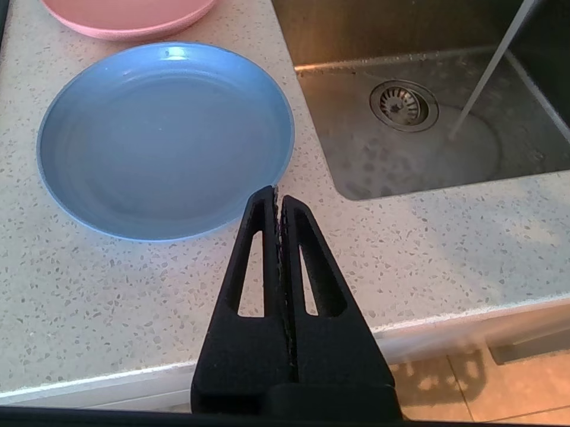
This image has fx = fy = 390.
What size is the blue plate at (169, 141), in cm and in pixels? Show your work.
Actual span ~ 19.0 cm
Opposite edges: (38, 141), (293, 141)
Span in pixels = 293 - 38 = 255 px
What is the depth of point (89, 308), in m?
0.257
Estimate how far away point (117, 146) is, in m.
0.314
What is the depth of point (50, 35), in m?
0.377
